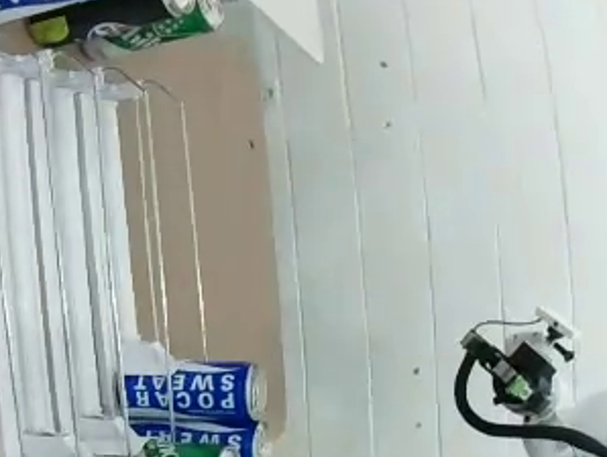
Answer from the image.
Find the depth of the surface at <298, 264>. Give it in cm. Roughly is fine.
202 centimeters, roughly.
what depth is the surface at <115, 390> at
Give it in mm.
Approximately 652 millimeters.
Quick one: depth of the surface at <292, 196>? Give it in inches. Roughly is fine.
Its depth is about 80 inches.
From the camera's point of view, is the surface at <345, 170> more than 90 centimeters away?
yep
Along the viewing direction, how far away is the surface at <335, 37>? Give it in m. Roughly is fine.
About 2.03 meters.
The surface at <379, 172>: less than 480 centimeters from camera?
yep
